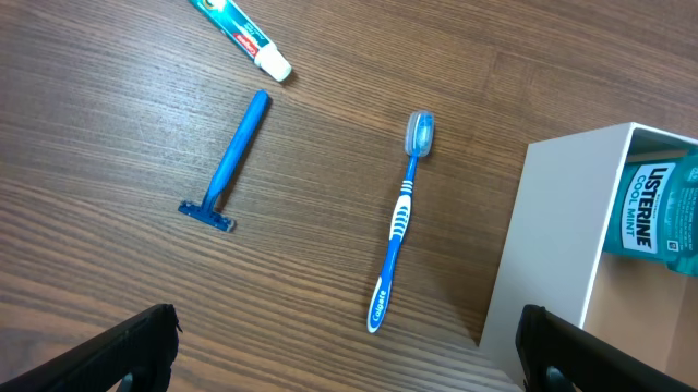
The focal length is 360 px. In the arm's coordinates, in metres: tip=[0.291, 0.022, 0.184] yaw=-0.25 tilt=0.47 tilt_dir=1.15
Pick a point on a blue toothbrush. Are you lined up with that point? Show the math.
Blue toothbrush: pixel (420, 125)
Where the gripper would land: (326, 239)
Error right in the image ~ 0.072 m
Error up in the image ~ 0.092 m
Image right, in the arm's axes = (cos(yaw), sin(yaw)) = (cos(-0.25), sin(-0.25)) = (0.969, -0.247)
Image up, in the arm's axes = (-sin(yaw), cos(yaw)) = (0.247, 0.969)
Move = error right * image right + error up * image up = 0.072 * (0.969, -0.247) + 0.092 * (0.247, 0.969) = (0.092, 0.071) m
Target = tip + move = (0.291, 0.022) + (0.092, 0.071) = (0.383, 0.093) m
Length of the move = sqrt(0.092**2 + 0.071**2) = 0.116 m
Lined up (within 0.02 m)? 0.116 >= 0.02, so no
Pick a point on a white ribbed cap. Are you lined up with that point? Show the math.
White ribbed cap: pixel (269, 60)
Where the gripper would land: (326, 239)
Error right in the image ~ -0.045 m
Error up in the image ~ 0.138 m
Image right, in the arm's axes = (cos(yaw), sin(yaw)) = (cos(-0.25), sin(-0.25)) = (0.969, -0.247)
Image up, in the arm's axes = (-sin(yaw), cos(yaw)) = (0.247, 0.969)
Move = error right * image right + error up * image up = -0.045 * (0.969, -0.247) + 0.138 * (0.247, 0.969) = (-0.010, 0.145) m
Target = tip + move = (0.291, 0.022) + (-0.010, 0.145) = (0.281, 0.167) m
Length of the move = sqrt((-0.010)**2 + 0.145**2) = 0.145 m
Lined up (within 0.02 m)? 0.145 >= 0.02, so no
